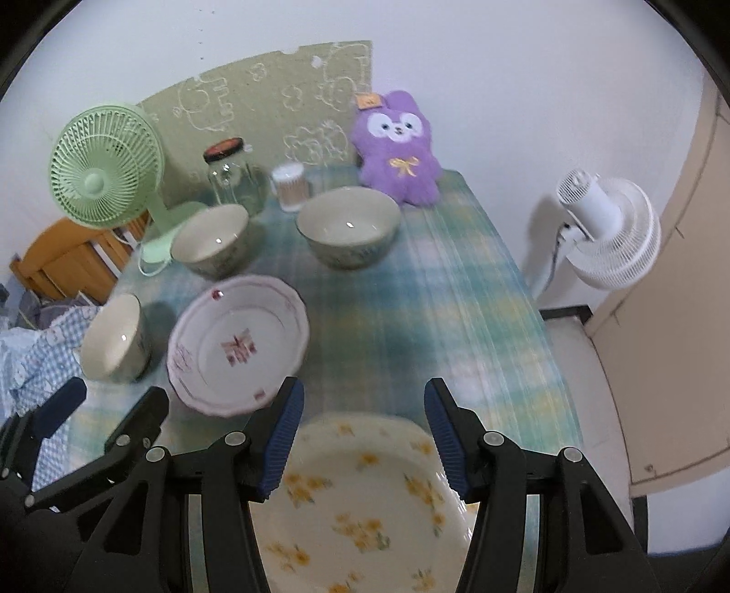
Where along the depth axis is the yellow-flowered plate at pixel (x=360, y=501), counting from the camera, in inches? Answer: 7.5 in
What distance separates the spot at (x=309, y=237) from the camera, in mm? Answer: 303 mm
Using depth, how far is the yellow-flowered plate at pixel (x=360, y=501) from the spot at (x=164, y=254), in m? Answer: 0.494 m
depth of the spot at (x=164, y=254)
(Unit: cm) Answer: 41.0 cm
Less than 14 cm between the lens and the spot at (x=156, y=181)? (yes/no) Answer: no
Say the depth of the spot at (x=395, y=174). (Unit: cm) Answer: 40.0 cm
